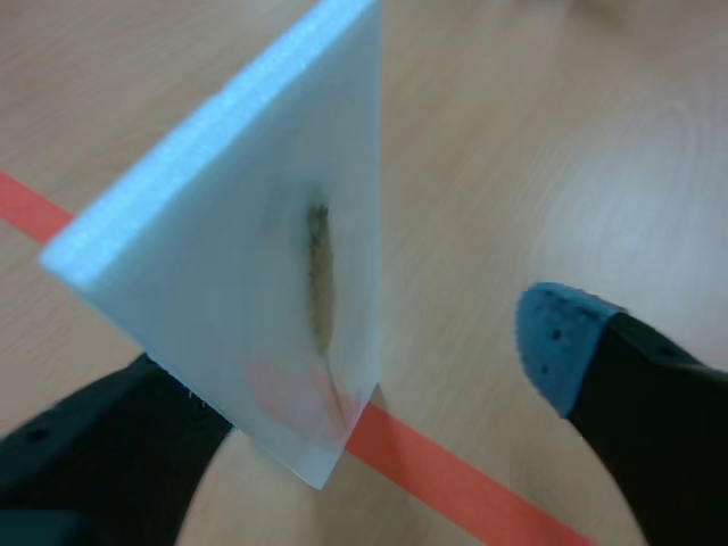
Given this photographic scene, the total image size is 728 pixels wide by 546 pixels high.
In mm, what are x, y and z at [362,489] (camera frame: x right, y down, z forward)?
(-2, 73, 156)

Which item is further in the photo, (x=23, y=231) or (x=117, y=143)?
(x=117, y=143)

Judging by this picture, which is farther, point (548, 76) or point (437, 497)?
point (548, 76)

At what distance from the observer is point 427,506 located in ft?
0.503

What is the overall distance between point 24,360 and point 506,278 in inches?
8.00

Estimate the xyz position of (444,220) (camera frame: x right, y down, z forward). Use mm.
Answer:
(36, -29, 213)

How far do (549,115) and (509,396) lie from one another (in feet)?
0.541

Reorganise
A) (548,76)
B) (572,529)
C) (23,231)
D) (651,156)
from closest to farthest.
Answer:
(572,529), (23,231), (651,156), (548,76)

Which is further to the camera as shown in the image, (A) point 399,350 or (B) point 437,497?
(A) point 399,350

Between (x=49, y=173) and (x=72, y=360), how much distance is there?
0.109 meters

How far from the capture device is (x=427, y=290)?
195 mm

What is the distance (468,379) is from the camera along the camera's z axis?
176mm

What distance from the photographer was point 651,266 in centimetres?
20.1

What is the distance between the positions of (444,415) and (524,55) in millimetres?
230

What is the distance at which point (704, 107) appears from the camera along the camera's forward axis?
253 mm

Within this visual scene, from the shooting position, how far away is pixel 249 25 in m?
0.289

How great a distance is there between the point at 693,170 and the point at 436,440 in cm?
19.7

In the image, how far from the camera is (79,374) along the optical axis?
175 mm

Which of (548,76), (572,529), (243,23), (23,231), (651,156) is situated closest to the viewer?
(572,529)

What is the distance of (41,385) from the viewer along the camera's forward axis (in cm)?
17.2

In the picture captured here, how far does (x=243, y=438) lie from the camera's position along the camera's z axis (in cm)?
16.4

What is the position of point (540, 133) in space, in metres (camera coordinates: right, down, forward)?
(0.094, -0.081, 0.242)
